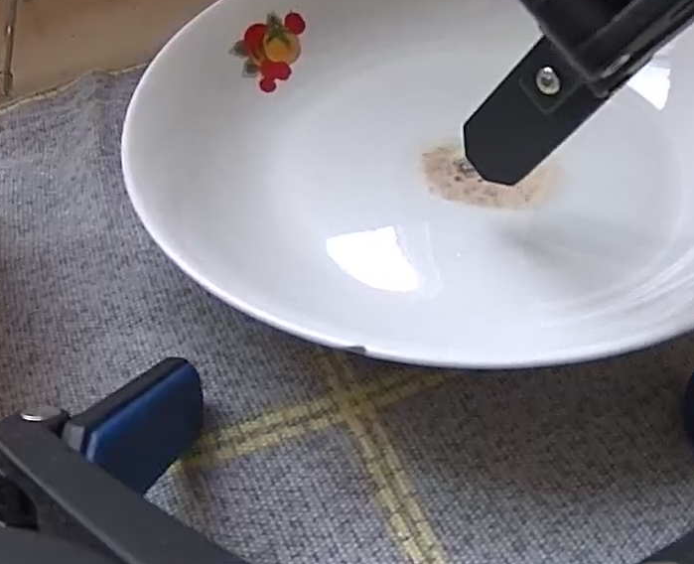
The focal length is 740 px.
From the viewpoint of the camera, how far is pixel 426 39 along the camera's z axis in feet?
0.77

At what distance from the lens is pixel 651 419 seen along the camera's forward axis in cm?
14.3

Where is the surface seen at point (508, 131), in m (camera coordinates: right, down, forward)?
(0.034, -0.031, 0.150)

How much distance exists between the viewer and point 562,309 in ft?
0.53

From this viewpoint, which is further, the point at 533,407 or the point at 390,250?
the point at 390,250

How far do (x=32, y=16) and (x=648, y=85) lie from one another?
26.0 cm

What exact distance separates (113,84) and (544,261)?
0.535 feet

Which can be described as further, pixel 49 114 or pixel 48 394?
pixel 49 114

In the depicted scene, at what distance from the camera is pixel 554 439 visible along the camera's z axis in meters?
0.14

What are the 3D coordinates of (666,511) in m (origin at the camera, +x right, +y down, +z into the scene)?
(0.060, 0.046, 0.129)

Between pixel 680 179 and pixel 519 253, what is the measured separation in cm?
5.2

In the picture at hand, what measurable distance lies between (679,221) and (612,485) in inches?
2.91

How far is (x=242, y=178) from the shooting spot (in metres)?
0.19

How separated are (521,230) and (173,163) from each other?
0.286ft

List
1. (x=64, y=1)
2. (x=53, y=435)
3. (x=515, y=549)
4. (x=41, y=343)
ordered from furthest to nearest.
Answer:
(x=64, y=1) → (x=41, y=343) → (x=515, y=549) → (x=53, y=435)

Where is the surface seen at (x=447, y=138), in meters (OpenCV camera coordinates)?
(0.028, -0.040, 0.204)

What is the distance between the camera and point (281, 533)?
0.446 feet

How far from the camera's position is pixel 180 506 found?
14.0 cm

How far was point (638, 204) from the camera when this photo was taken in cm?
17.9

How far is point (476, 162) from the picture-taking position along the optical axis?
16.2 cm

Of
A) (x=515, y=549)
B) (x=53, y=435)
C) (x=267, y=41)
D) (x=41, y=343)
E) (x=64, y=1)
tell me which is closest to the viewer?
(x=53, y=435)
